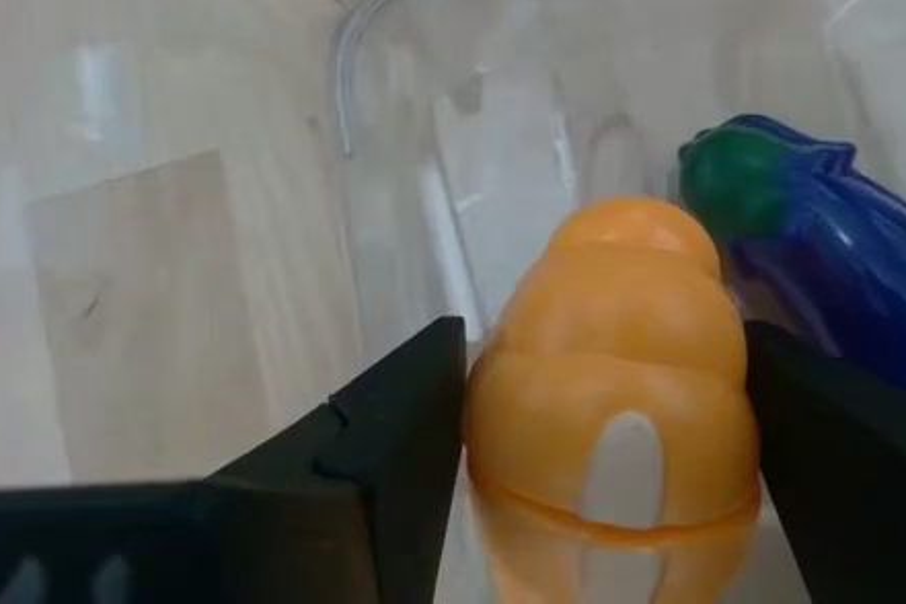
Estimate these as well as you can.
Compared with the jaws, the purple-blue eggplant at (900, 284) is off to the right.
